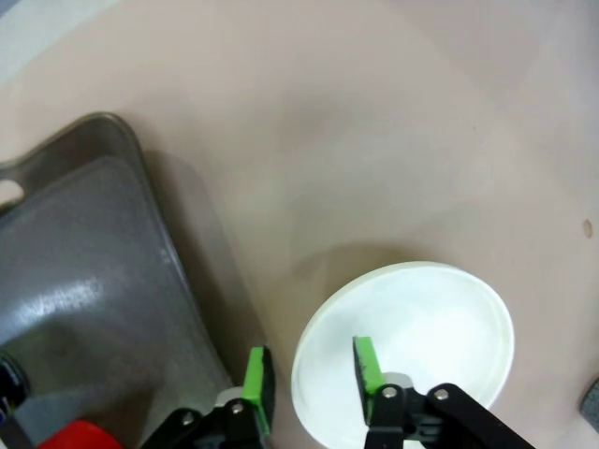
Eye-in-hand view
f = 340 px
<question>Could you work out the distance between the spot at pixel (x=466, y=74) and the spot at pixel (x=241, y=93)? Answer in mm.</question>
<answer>I'd say 126 mm.</answer>
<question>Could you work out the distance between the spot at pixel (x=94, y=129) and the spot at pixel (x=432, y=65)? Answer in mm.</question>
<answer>I'd say 183 mm.</answer>
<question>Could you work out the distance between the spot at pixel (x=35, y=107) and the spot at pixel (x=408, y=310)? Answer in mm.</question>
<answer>I'd say 265 mm.</answer>
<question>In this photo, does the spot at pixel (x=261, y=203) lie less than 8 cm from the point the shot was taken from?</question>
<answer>no</answer>
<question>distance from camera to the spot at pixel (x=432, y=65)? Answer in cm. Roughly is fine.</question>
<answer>Looks like 16 cm.</answer>
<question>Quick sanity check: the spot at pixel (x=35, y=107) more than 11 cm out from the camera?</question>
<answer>yes</answer>
